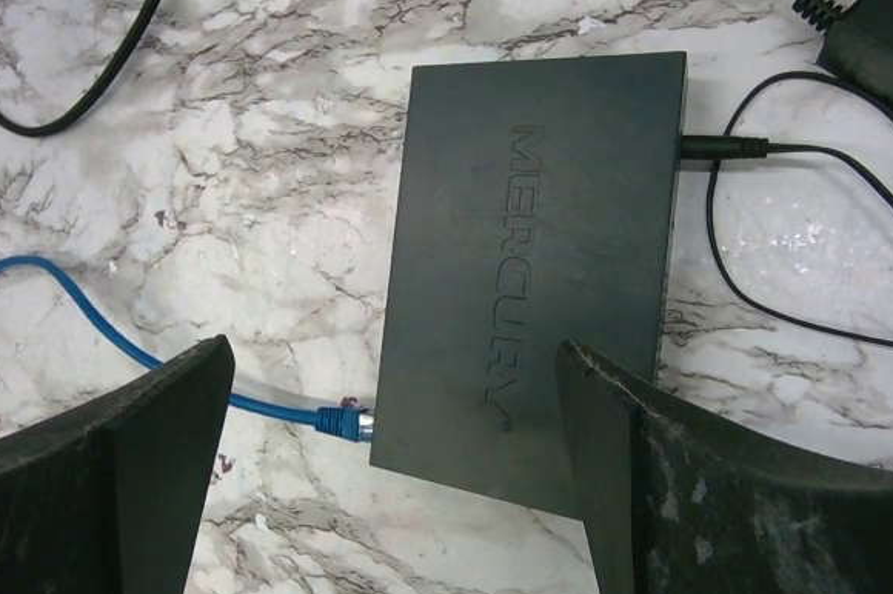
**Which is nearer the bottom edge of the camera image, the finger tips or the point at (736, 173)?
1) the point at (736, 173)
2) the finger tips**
2

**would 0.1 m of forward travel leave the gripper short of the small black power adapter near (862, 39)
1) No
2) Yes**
1

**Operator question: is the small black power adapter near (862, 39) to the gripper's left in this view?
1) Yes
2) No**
2

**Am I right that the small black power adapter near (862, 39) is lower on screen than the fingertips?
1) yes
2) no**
2

